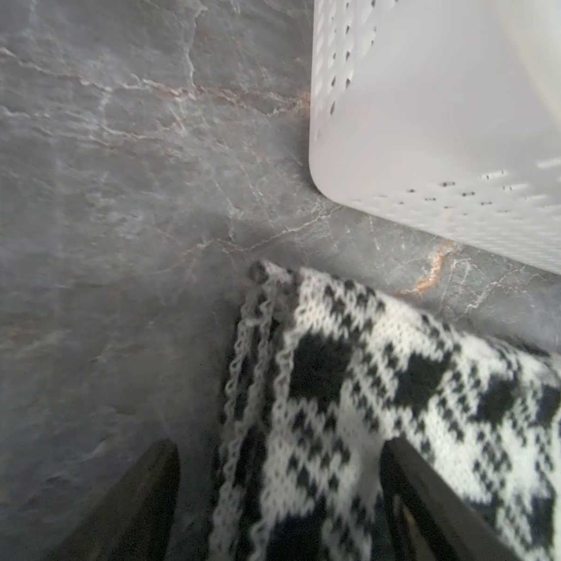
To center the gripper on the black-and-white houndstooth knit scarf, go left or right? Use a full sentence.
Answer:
In the photo, the black-and-white houndstooth knit scarf is found to the right of the gripper.
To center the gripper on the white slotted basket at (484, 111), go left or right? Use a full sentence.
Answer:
In the photo, the white slotted basket is found to the right of the gripper.
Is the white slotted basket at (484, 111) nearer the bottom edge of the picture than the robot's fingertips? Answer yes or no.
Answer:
No.
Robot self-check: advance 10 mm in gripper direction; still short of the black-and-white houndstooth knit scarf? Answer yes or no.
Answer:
yes
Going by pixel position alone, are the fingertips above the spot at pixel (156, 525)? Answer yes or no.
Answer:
Yes.
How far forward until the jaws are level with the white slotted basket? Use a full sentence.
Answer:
The axial distance from the jaws to the white slotted basket is 11 mm.
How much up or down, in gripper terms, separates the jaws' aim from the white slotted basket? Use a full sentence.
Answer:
The up/down offset of the white slotted basket from the tool axis, in the end effector's frame, is 87 mm up.
